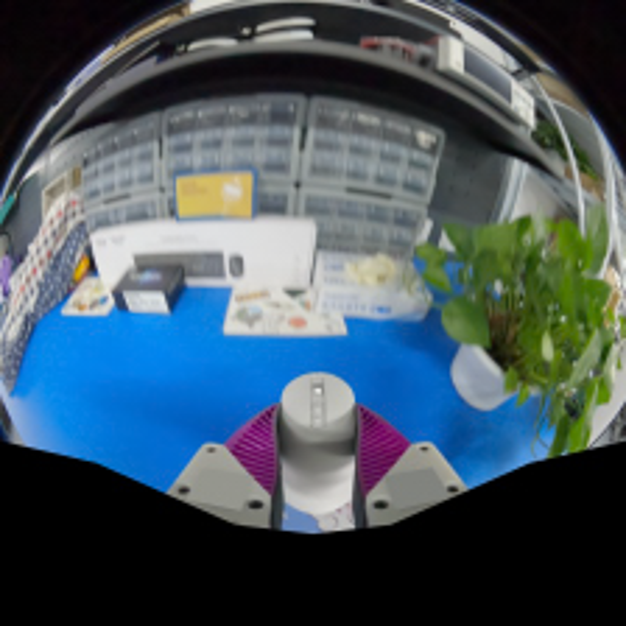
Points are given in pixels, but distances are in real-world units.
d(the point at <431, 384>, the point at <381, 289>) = 7.2 in.
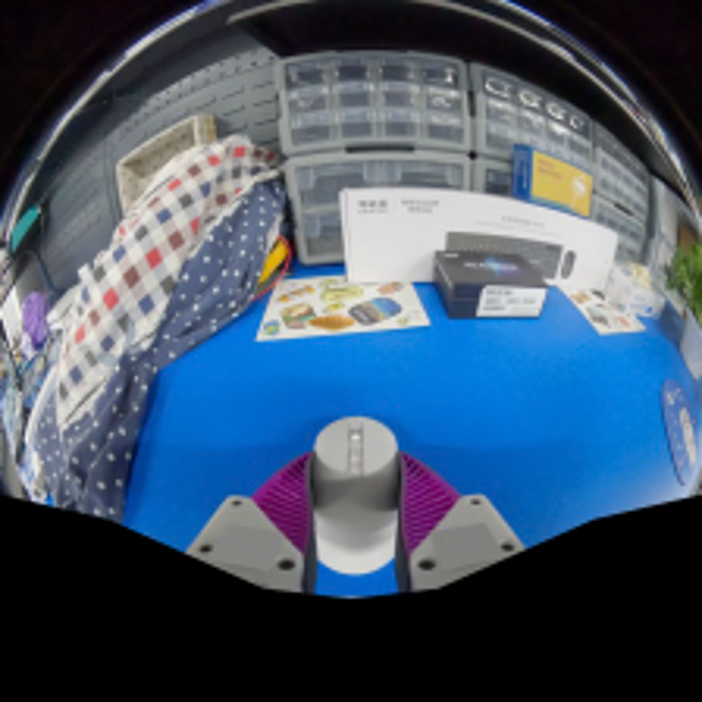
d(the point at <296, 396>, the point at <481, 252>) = 12.4 in.
